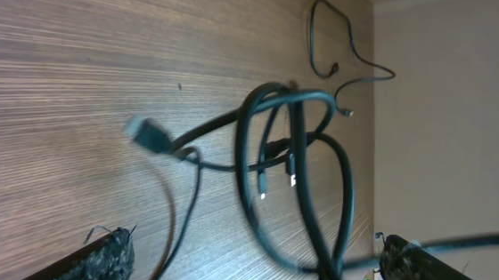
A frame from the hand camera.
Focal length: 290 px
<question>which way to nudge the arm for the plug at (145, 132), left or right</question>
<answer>Left.</answer>
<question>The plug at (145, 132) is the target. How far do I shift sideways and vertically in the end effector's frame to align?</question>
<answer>4.6 in to the left / 1.8 in down.</answer>
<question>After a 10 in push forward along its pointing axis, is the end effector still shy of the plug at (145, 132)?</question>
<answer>No.</answer>
